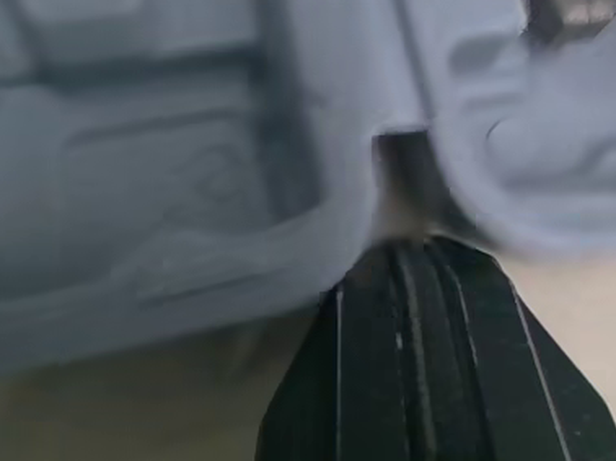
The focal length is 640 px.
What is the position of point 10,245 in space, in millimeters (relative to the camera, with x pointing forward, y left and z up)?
(85, 38, -2)

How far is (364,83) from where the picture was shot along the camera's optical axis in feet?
0.27

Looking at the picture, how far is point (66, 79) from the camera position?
8.8 cm

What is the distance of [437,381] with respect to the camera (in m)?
0.06

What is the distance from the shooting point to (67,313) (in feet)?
0.24

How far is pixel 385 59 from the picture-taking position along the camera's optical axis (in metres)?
0.09

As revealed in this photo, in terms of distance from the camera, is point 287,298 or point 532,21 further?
point 532,21

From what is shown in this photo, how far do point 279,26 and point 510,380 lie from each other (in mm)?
56

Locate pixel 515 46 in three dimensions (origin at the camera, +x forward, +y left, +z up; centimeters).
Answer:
(9.6, -3.3, 2.9)

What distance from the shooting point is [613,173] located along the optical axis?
0.10 metres

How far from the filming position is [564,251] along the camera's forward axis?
8.7cm

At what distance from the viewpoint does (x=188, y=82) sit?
0.09m

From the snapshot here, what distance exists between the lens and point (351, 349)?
0.07 meters

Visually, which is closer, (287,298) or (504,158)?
(287,298)

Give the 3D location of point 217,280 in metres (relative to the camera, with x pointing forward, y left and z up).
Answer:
(0.075, 0.010, -0.006)

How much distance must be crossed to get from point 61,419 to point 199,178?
0.127 feet

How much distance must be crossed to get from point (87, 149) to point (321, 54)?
3.4 centimetres

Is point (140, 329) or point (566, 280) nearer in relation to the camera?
point (140, 329)

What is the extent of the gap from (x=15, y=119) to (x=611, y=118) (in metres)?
0.09

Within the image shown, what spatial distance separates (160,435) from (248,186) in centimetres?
3.7
